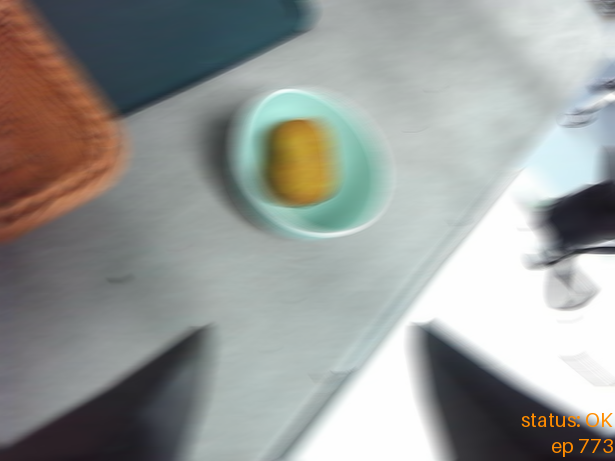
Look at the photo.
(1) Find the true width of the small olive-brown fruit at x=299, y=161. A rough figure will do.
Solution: 5 cm.
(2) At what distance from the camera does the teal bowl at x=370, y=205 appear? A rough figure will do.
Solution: 34 cm.
